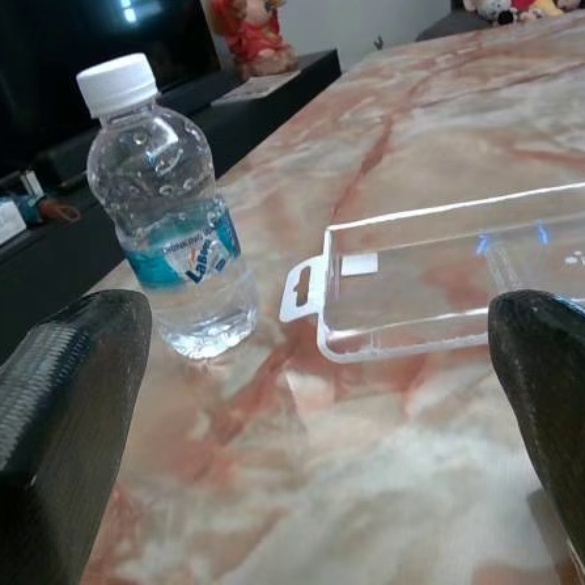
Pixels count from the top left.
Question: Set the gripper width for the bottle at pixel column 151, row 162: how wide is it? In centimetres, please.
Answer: 4.4 centimetres

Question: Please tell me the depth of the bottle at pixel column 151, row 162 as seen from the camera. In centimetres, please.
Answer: 20.5 centimetres

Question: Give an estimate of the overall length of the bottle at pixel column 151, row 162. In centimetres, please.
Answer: 13.3 centimetres

